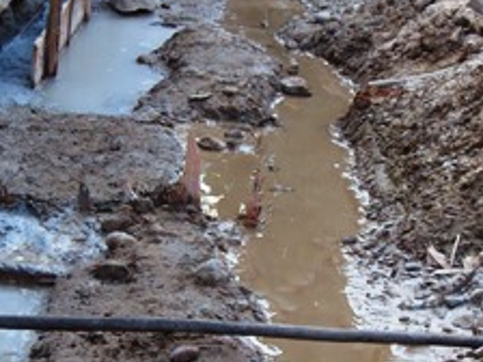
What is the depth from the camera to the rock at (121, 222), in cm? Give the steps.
Edges: (100, 225), (136, 220)
Physical size across the view ≈ 12.4 cm
Apparent size = √((136 - 100)² + (225 - 220)²) = 36 px
Focal length ≈ 1560 px
Distance from the camera = focal length × physical size / apparent size = 1560 × 12.4 / 36 = 537.3 cm
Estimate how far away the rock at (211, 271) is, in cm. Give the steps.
Edges: (191, 273), (230, 273)
Physical size across the view ≈ 11.9 cm
Apparent size = 230 - 191 = 39 px
Distance from the camera = focal length × physical size / apparent size = 1560 × 11.9 / 39 = 476.0 cm
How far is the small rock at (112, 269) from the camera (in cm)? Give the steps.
Edges: (90, 269), (133, 272)
Physical size across the view ≈ 13.3 cm
Apparent size = √((133 - 90)² + (272 - 269)²) = 43 px
Distance from the camera = focal length × physical size / apparent size = 1560 × 13.3 / 43 = 482.5 cm
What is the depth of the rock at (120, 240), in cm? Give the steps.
Edges: (105, 243), (135, 237)
Physical size across the view ≈ 10.1 cm
Apparent size = √((135 - 105)² + (243 - 237)²) = 31 px
Distance from the camera = focal length × physical size / apparent size = 1560 × 10.1 / 31 = 508.3 cm
